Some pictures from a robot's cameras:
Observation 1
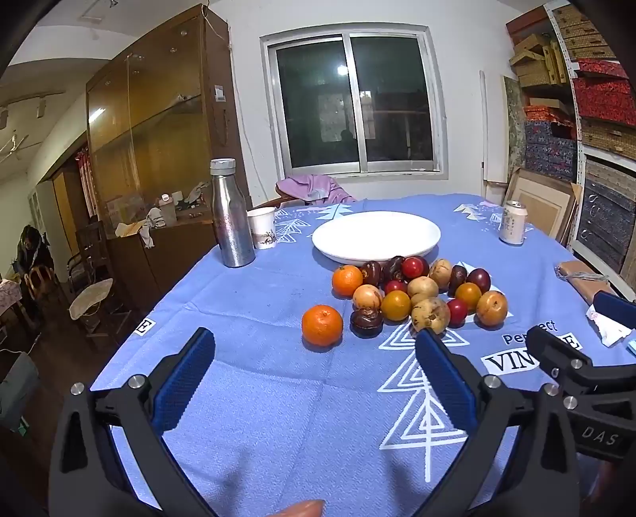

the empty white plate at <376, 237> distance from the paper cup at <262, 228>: 249 millimeters
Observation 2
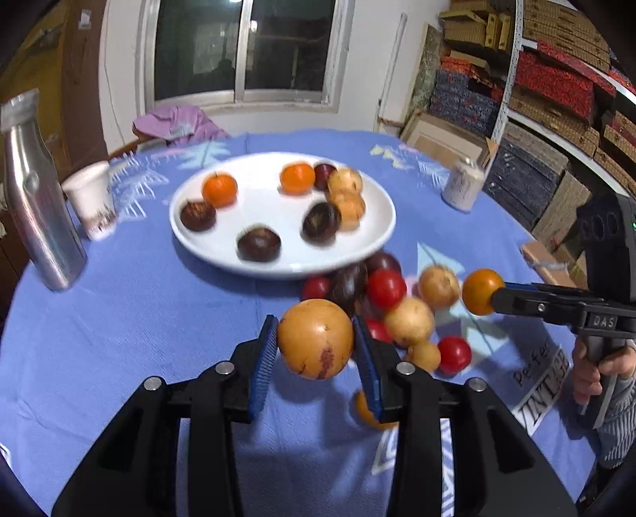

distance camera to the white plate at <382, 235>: 223 millimeters
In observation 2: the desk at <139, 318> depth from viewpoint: 165 millimeters
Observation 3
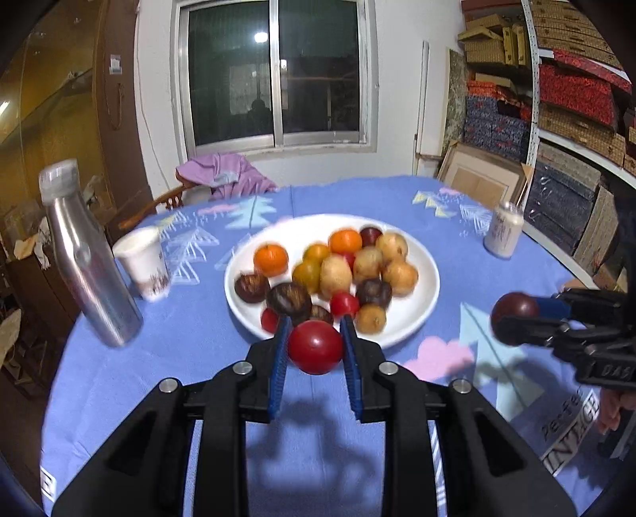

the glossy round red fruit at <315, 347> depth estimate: 102 millimeters
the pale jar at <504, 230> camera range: 325 millimeters
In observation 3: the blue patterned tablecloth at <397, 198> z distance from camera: 552 millimeters
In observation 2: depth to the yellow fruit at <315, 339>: 103 millimeters
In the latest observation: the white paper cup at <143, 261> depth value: 254 millimeters
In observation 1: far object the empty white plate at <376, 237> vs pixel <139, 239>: Pixel <139, 239>
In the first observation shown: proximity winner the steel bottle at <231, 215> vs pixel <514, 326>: Pixel <514, 326>
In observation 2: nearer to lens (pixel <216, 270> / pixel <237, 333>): Pixel <237, 333>
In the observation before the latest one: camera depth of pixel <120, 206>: 279 millimeters
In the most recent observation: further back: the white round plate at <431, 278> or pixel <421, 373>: The white round plate at <431, 278>
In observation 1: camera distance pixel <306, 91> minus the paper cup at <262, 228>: 903 millimeters
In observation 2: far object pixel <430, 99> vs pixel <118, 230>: Pixel <430, 99>
